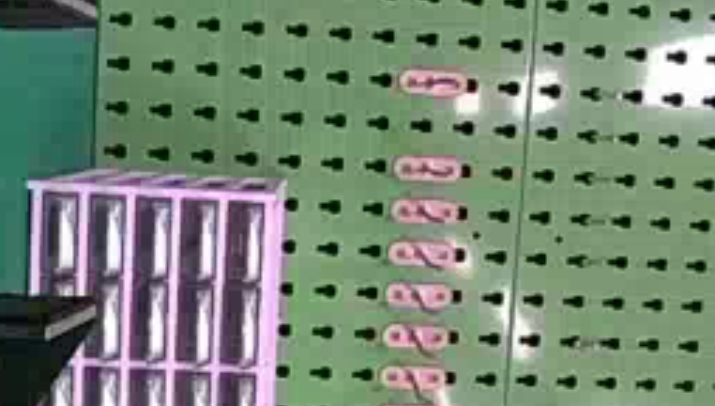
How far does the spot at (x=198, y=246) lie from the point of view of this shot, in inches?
Looks like 22.1 in.
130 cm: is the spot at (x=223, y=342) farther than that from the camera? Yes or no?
No
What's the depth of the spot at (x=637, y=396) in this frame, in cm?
The camera is 76.3 cm from the spot at (x=637, y=396).
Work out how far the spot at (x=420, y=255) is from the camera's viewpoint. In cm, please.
Around 72.5 cm.
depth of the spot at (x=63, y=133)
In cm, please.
I'd say 61.0 cm.
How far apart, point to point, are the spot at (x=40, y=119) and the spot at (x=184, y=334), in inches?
Looks like 9.5 in.
